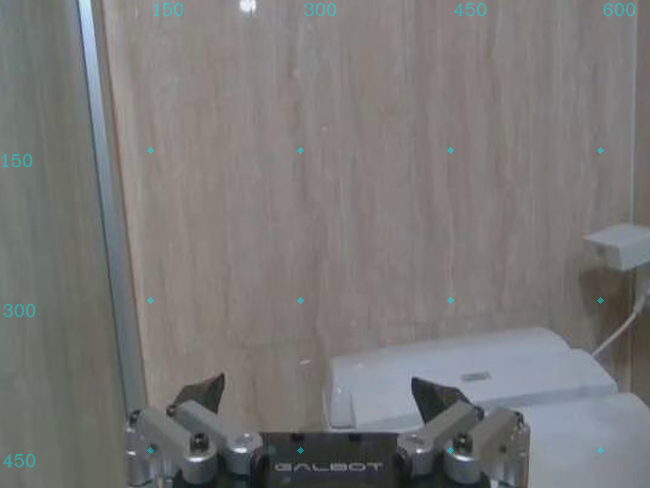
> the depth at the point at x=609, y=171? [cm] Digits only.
85.4
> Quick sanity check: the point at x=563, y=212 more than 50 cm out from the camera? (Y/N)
Y.
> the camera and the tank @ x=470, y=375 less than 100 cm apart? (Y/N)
Y.
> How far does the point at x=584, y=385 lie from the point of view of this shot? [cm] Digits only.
56.1
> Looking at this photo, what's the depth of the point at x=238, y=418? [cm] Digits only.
80.1
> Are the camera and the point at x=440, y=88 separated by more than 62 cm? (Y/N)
Y.
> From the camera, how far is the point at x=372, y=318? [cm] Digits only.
81.8
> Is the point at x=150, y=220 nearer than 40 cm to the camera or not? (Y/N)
N.
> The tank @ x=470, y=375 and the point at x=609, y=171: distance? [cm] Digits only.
52.5
